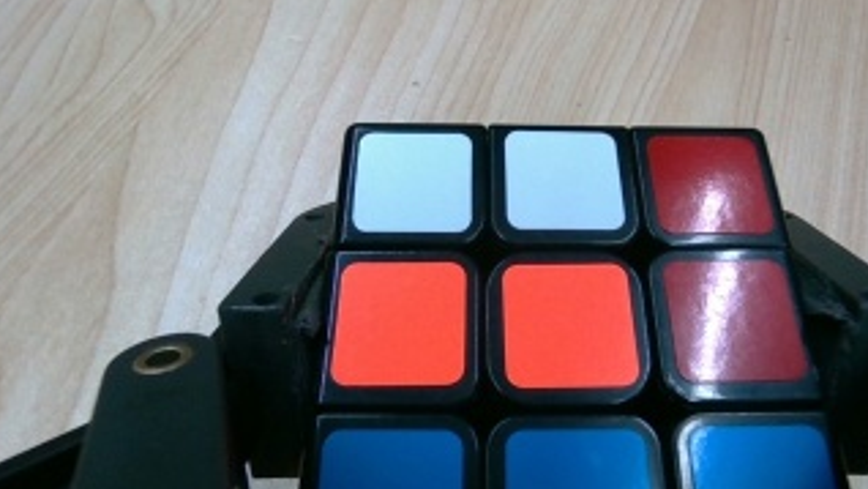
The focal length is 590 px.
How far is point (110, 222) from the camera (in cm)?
13.8
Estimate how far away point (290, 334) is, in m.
0.07
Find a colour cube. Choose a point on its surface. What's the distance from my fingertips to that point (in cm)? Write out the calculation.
Where the fingertips would meet: at (552, 267), depth: about 11.2 cm
Colour cube: at (569, 435), depth: about 6.7 cm
Forward = object depth - fingertip depth = 6.7 - 11.2 = -4.5 cm
Right of the fingertips: about -0.2 cm
Down from the fingertips: about 1.8 cm
Total distance = sqrt(forward^2 + right^2 + down^2) = sqrt((-4.5)^2 + (-0.2)^2 + 1.8^2) = 4.9 cm
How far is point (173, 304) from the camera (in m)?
0.13
